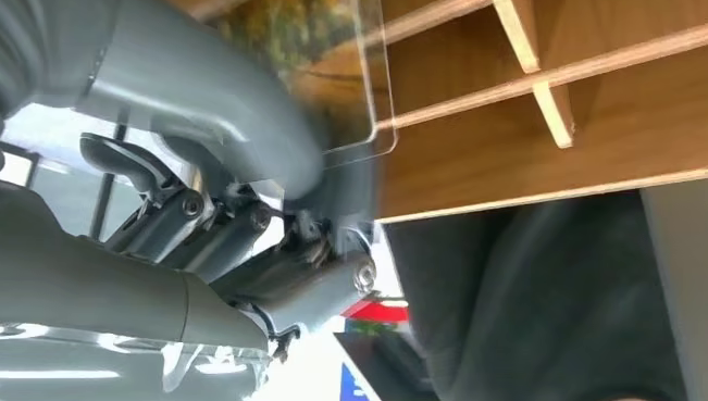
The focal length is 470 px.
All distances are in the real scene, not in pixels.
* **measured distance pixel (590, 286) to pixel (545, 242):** 7.5 centimetres
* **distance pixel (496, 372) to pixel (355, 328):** 66.0 centimetres
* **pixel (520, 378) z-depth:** 62.4 centimetres
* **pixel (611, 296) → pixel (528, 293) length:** 9.9 centimetres
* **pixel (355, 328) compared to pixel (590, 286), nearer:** pixel (590, 286)
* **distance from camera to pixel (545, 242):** 63.6 centimetres
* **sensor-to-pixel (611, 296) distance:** 61.1 centimetres
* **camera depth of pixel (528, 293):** 63.4 centimetres
